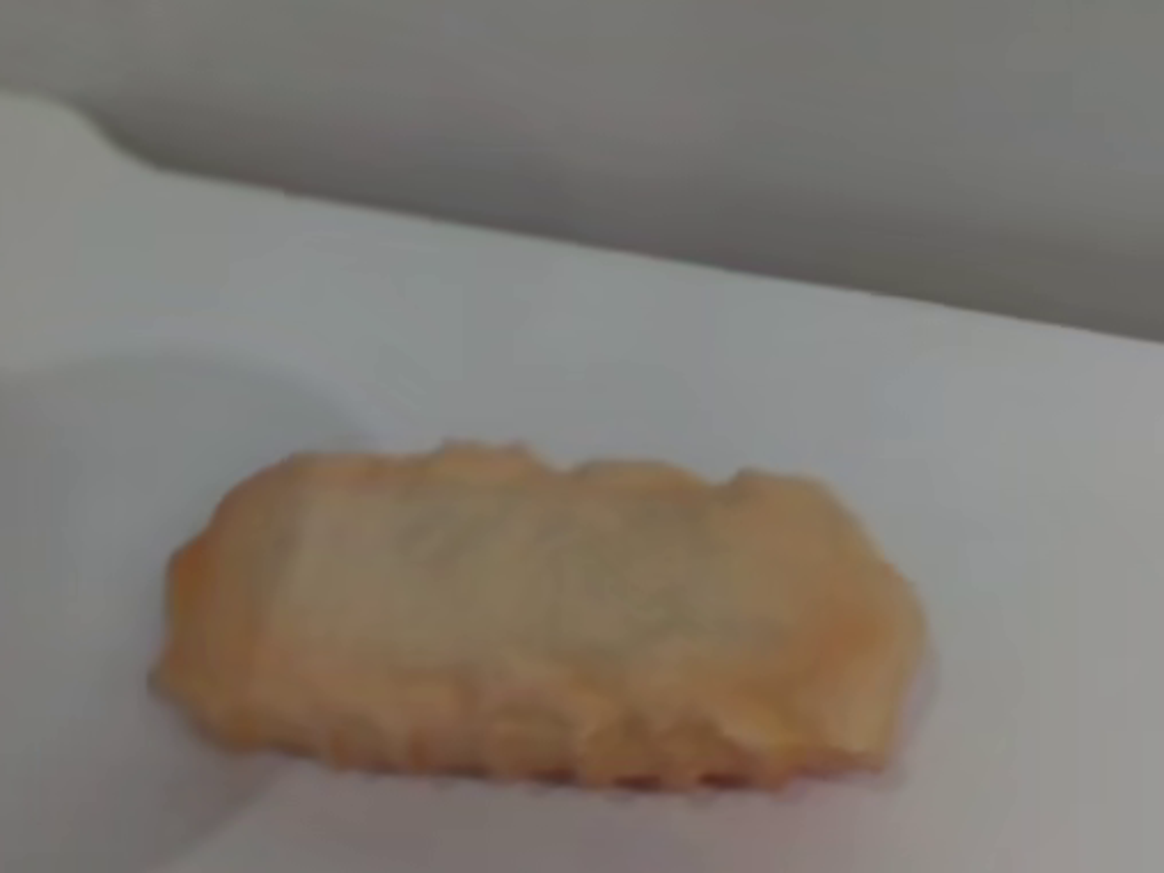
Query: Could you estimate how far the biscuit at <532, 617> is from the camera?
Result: Approximately 26.3 centimetres.
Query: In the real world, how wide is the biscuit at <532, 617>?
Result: Approximately 6.5 centimetres.
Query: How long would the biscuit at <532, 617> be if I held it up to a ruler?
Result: Approximately 14.8 centimetres.
